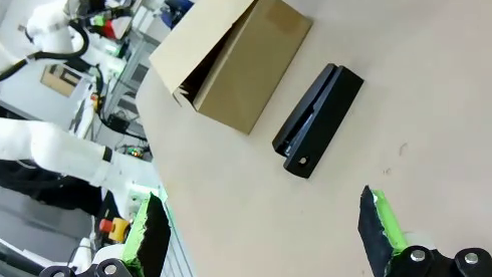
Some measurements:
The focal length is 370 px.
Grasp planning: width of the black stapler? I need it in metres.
0.051
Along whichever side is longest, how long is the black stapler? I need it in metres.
0.119
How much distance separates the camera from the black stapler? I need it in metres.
0.362
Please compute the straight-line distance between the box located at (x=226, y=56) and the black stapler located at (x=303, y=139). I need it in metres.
0.164
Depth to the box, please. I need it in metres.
0.466
